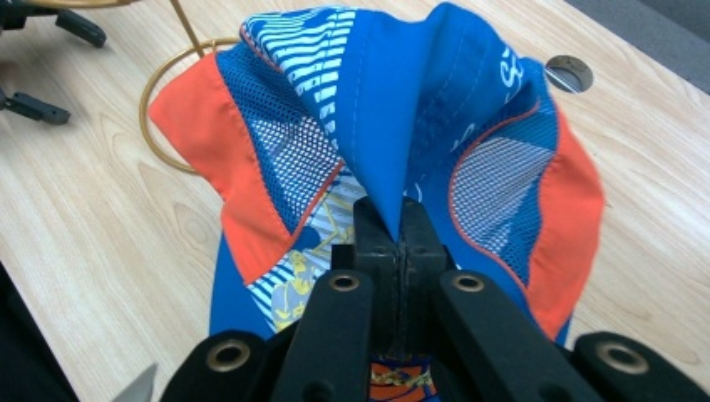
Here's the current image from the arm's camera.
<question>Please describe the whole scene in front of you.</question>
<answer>My black gripper jaws are closed on a piece of blue fabric with orange edges, mesh panels and patterned areas. It lies on a light wood-grain table with a round hole near the right side. At the upper left there is a thin gold-coloured loop and some black parts, and a grey surface shows past the table's edge at the upper right.</answer>
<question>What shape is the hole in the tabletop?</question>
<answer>It's round.</answer>
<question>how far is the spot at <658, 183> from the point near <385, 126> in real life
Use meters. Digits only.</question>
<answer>0.354</answer>
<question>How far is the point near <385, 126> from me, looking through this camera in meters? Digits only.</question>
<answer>0.096</answer>
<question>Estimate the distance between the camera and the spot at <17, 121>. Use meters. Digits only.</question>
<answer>0.341</answer>
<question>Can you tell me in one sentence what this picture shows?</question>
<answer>A black gripper is pinching a blue and orange fabric item with mesh panels above a light wooden table.</answer>
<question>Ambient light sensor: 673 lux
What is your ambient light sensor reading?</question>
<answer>My ambient light sensor reads 673 lux.</answer>
